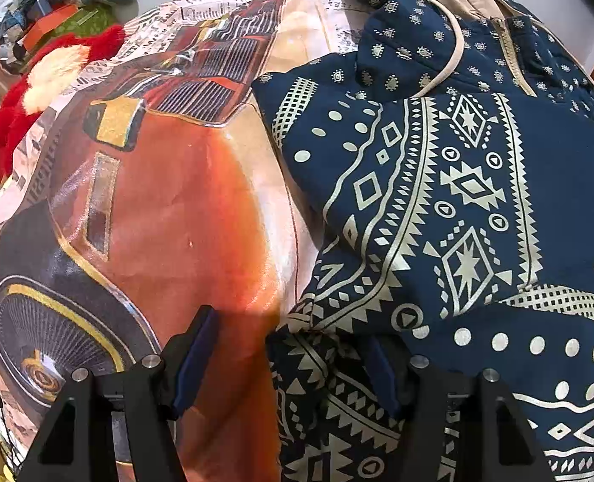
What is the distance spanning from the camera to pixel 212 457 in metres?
0.099

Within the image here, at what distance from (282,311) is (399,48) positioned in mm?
194

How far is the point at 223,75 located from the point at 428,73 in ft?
0.492

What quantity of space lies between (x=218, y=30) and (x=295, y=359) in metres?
0.260

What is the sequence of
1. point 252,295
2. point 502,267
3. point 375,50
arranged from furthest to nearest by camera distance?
point 375,50, point 252,295, point 502,267

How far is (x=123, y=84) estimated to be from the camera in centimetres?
12.1

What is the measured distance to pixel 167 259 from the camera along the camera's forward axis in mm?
109

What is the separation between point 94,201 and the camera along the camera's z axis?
9.4 centimetres

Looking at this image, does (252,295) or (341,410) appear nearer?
(341,410)

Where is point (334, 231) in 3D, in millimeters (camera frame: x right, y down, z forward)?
(17, -4, 117)

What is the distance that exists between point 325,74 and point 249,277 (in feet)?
0.531

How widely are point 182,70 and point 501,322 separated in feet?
0.804

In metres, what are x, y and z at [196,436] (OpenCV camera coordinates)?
(-0.051, 0.102, 0.101)

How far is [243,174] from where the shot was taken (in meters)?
0.138

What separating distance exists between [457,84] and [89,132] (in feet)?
0.786

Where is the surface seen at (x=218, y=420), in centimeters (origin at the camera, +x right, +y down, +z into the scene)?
(-3.9, 9.1, 10.5)

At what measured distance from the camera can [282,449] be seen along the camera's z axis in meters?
0.092

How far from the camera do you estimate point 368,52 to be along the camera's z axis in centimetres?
15.4

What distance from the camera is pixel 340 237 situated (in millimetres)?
115

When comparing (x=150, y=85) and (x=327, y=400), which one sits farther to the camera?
(x=150, y=85)

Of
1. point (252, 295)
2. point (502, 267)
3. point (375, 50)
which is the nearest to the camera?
point (502, 267)

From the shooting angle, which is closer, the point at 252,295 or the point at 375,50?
the point at 252,295

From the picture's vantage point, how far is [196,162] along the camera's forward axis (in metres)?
0.125
